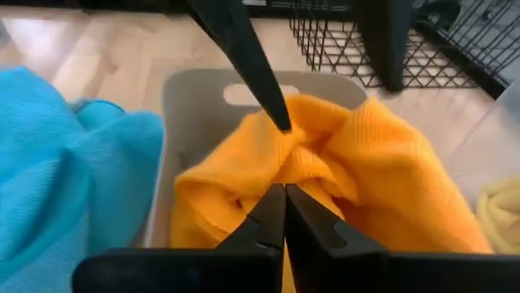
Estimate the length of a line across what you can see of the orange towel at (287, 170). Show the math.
Actual size ≈ 12.0 cm
Opposite edges: (189, 169), (446, 174)
Size in the image = √((446 − 189)² + (174 − 169)²) = 257 px
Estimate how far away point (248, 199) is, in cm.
12.7
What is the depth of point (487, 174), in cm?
23.2
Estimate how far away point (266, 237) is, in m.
0.06
